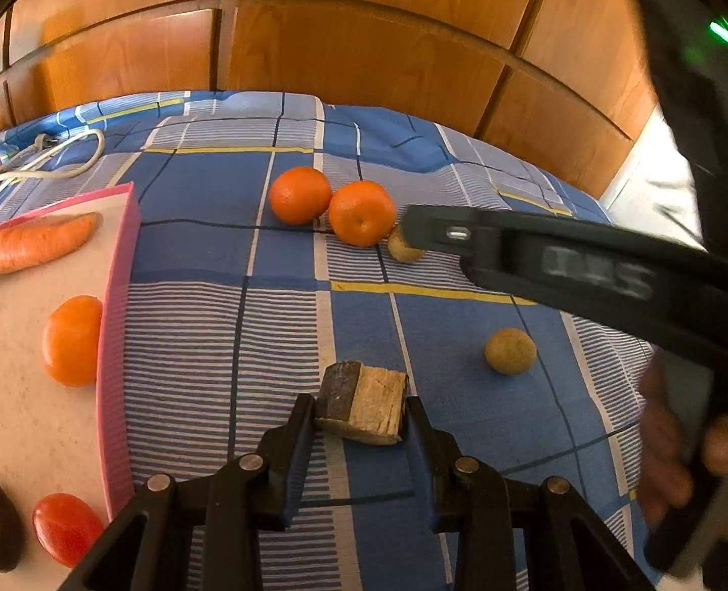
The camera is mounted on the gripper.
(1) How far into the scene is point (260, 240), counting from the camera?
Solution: 179 millimetres.
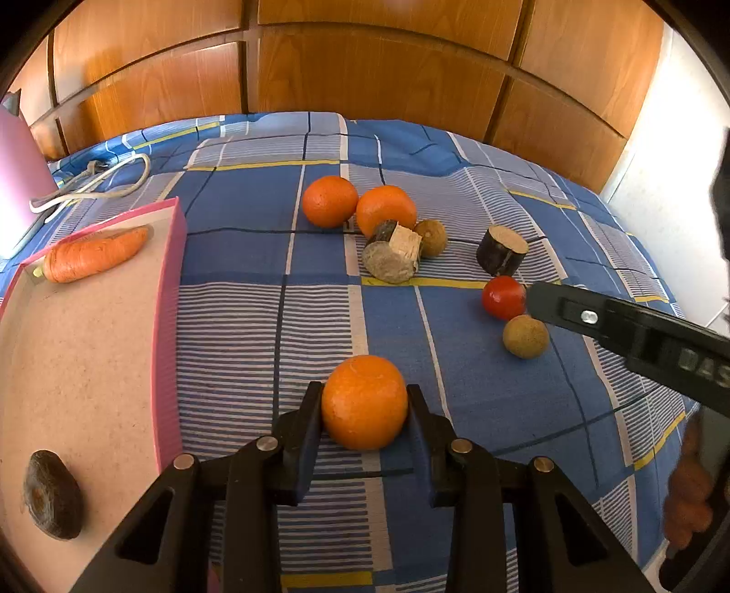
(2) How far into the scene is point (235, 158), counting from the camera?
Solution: 242 millimetres.
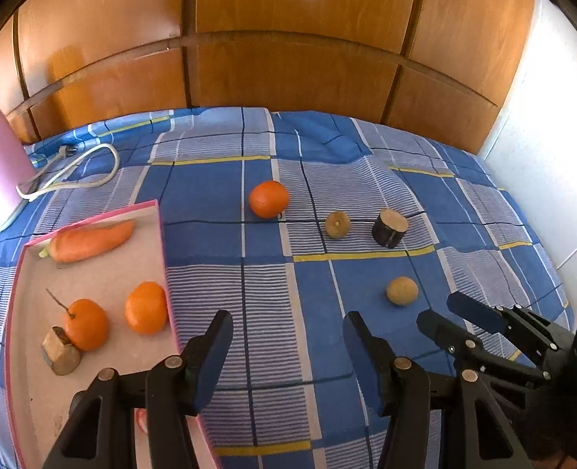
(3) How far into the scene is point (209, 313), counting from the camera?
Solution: 175 millimetres.
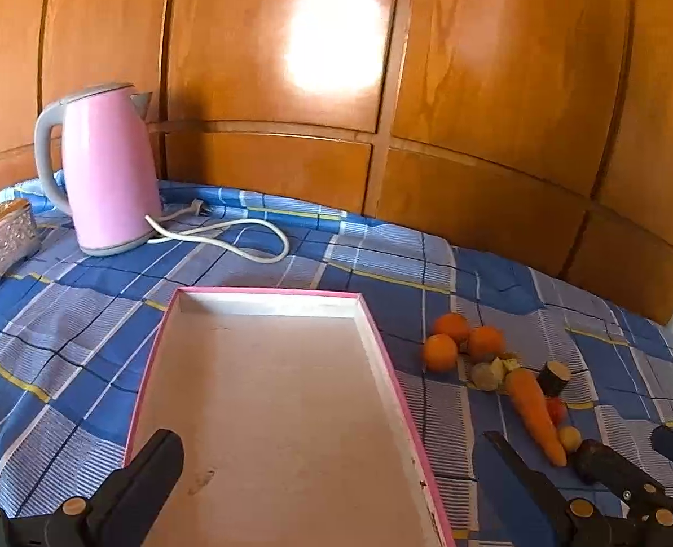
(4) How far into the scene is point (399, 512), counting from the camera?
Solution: 184 millimetres.
